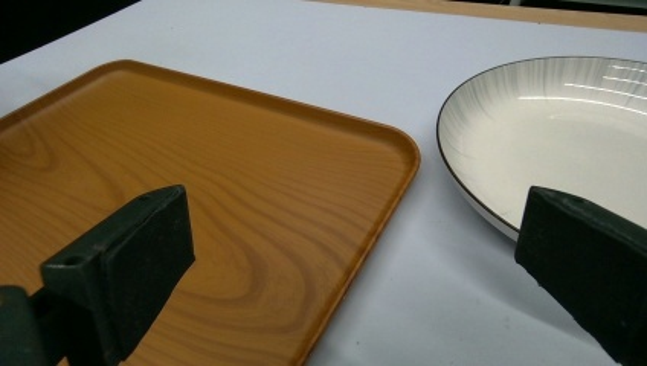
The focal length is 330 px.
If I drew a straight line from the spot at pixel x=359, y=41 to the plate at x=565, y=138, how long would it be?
~22.5 cm

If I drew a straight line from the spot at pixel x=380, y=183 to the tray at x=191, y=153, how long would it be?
~15.2 cm

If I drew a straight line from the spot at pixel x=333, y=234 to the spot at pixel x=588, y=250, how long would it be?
~13.7 cm

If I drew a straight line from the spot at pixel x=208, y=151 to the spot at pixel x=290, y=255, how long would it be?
~12.1 cm

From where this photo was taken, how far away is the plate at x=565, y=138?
Roughly 22.0 cm from the viewpoint.

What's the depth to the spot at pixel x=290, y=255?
Depth: 19.0 cm.

